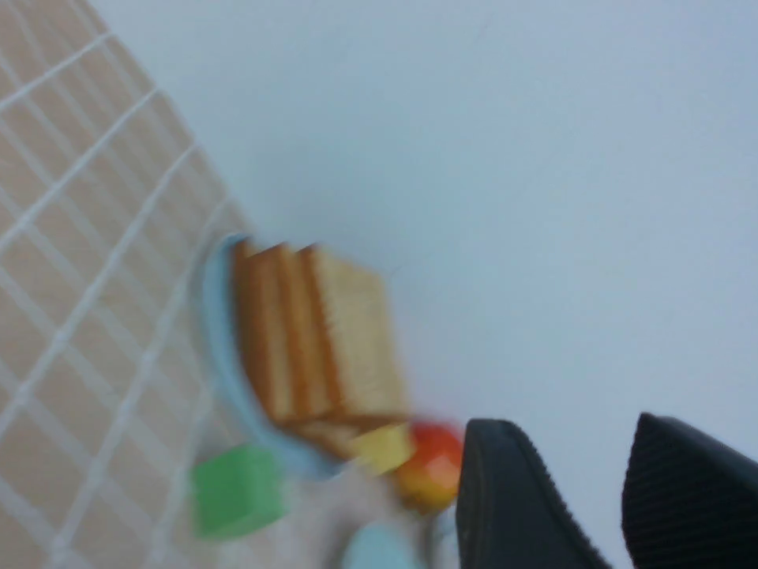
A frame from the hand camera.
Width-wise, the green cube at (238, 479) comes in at four centimetres.
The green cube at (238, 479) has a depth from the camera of thirty-five centimetres.
